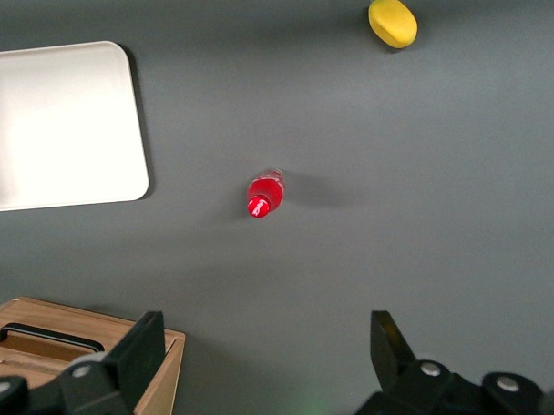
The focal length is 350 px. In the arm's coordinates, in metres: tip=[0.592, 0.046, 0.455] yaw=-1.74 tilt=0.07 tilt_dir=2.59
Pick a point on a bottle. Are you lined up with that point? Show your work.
Bottle: pixel (264, 194)
Going straight down, the gripper lands at: (288, 176)
Gap right in the picture: about -0.028 m
Gap up in the picture: about -0.003 m
Picture right, in the arm's axes = (cos(yaw), sin(yaw)) = (cos(-1.74), sin(-1.74)) = (-0.168, -0.986)
Picture up, in the arm's axes = (-sin(yaw), cos(yaw)) = (0.986, -0.168)
Move = gap right * picture right + gap up * picture up = -0.028 * (-0.168, -0.986) + (-0.003) * (0.986, -0.168) = (0.002, 0.028) m
Goal = tip + move = (0.592, 0.046) + (0.002, 0.028) = (0.594, 0.074) m
Distance to move = sqrt(0.002^2 + 0.028^2) = 0.028 m
Lined up (within 0.02 m)? 0.028 >= 0.02, so no
